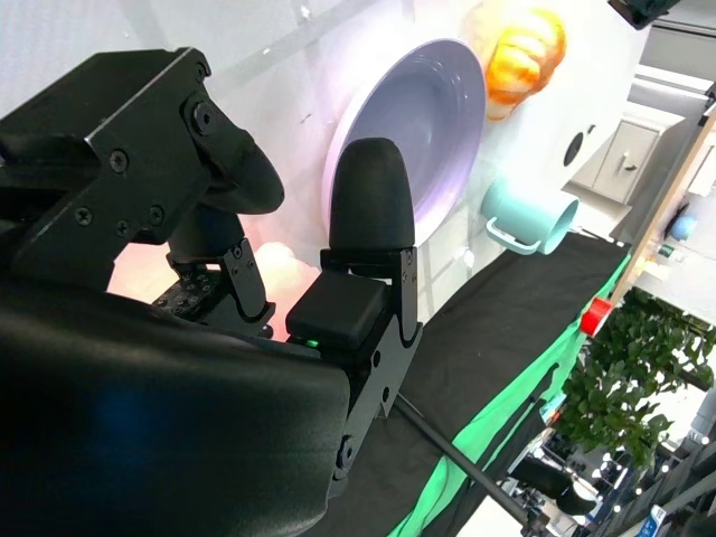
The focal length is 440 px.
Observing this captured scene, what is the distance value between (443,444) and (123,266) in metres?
0.707

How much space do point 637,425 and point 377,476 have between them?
11.123 feet

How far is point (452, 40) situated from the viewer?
32.4 centimetres

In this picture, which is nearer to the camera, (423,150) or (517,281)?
(423,150)

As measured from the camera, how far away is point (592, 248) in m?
1.108

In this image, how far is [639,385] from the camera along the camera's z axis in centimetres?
352.8

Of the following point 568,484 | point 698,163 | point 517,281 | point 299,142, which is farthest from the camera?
point 568,484

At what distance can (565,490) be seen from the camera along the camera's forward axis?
2833mm

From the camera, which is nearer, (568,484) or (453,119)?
(453,119)

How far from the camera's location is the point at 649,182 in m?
1.905

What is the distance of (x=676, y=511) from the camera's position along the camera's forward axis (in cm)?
384.1

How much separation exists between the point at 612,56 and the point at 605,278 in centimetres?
56.4

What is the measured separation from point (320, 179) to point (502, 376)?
0.724 m

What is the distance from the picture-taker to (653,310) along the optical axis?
3.431 metres

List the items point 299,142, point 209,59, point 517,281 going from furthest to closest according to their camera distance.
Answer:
point 517,281 > point 299,142 > point 209,59

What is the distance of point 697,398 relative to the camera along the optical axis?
3.559m

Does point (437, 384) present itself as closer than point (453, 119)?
No

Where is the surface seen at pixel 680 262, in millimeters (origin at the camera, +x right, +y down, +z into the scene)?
(1596, -46, 2179)

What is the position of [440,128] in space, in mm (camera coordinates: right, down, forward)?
(74, -134, 412)

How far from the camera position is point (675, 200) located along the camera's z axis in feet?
6.093

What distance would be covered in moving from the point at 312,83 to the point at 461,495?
3.344ft

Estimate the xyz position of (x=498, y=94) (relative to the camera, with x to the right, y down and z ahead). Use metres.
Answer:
(0.134, -0.173, 0.428)

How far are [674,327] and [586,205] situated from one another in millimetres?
2008
